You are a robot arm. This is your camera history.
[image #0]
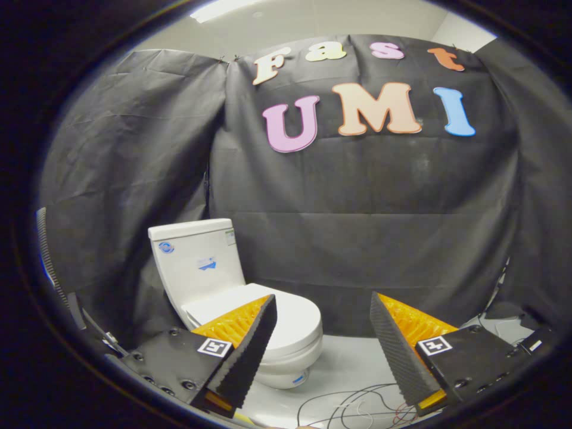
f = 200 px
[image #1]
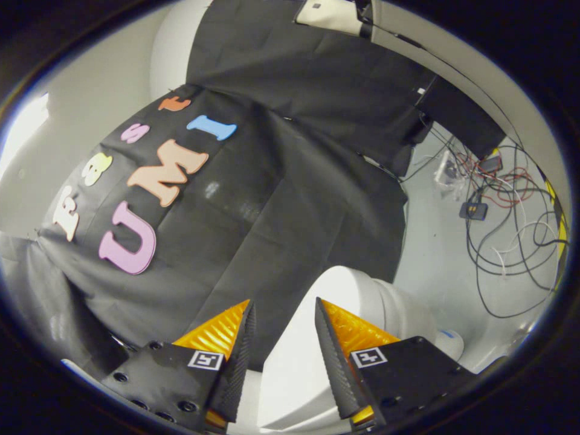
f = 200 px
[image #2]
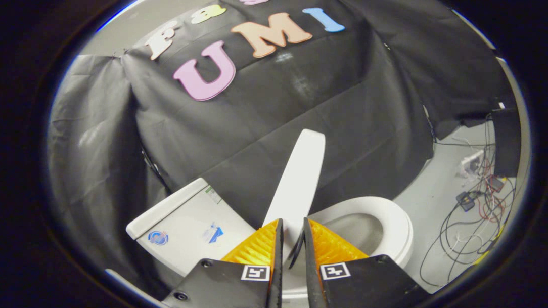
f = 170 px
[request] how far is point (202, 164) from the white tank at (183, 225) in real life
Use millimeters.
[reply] 404 millimetres
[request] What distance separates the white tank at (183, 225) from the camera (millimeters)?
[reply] 307 millimetres
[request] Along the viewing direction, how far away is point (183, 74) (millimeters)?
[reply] 637 millimetres
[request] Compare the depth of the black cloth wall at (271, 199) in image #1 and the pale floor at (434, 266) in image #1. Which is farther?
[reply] the black cloth wall
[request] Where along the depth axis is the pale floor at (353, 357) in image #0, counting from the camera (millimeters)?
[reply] 522 millimetres
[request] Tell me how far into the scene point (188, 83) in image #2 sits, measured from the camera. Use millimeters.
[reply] 653 millimetres
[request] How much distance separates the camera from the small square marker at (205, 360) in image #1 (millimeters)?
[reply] 53 millimetres
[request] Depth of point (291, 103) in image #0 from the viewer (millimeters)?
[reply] 790 millimetres
